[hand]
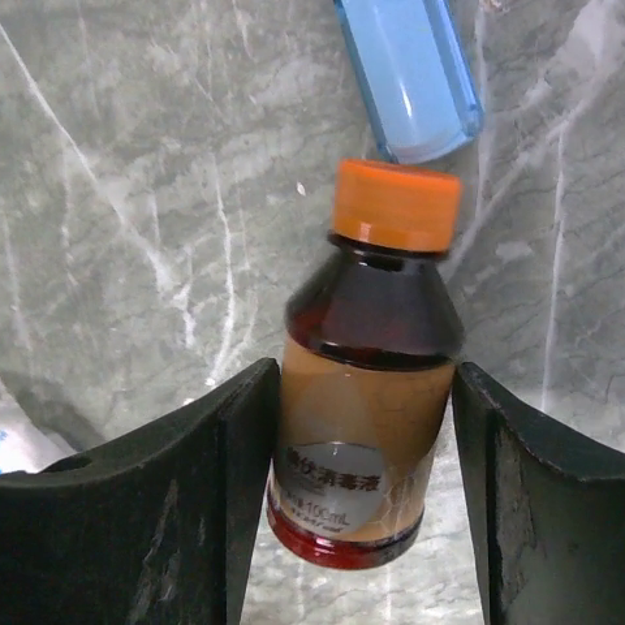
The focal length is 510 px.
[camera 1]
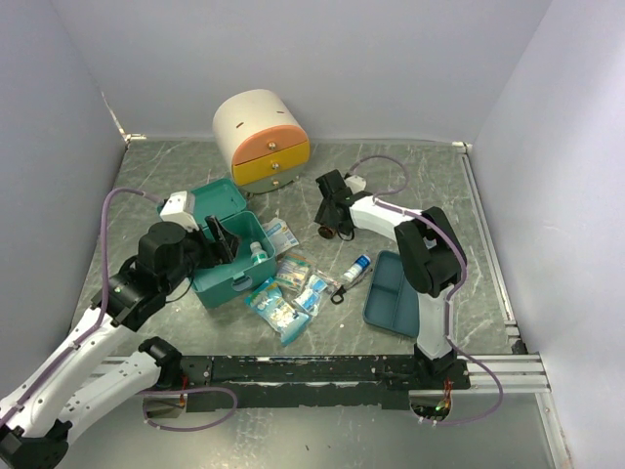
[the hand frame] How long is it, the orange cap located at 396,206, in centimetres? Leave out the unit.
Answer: 2.8
